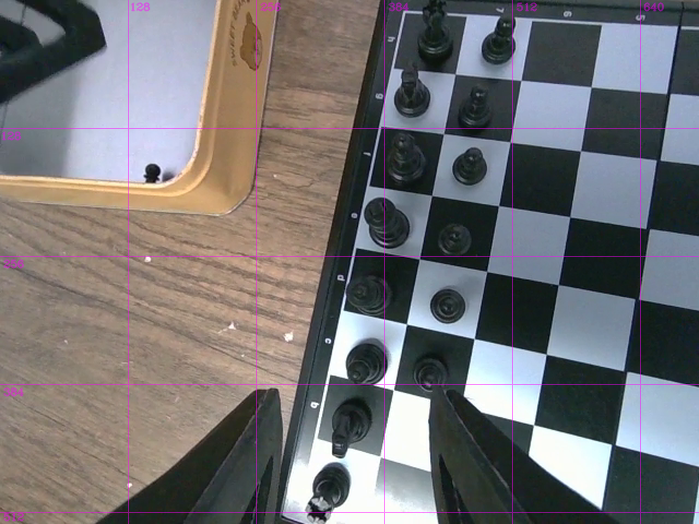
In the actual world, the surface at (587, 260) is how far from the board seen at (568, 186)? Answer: distance from the surface at (587, 260) to the board seen at (568, 186) is roughly 3.5 cm
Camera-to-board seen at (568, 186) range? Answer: The board seen at (568, 186) sits 19.5 cm from the camera.
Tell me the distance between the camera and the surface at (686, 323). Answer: From where the picture was taken, the surface at (686, 323) is about 17.9 cm away.
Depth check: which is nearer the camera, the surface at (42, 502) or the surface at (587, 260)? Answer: Between the surface at (42, 502) and the surface at (587, 260), the one that comes first in depth is the surface at (587, 260).
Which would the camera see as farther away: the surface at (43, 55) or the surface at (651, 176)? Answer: Comparing the surface at (43, 55) with the surface at (651, 176), the object at greater depth is the surface at (651, 176).
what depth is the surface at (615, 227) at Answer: The distance from the camera to the surface at (615, 227) comes out to 18.9 cm.
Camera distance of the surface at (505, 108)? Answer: The estimated depth of the surface at (505, 108) from the camera is 20.5 cm.
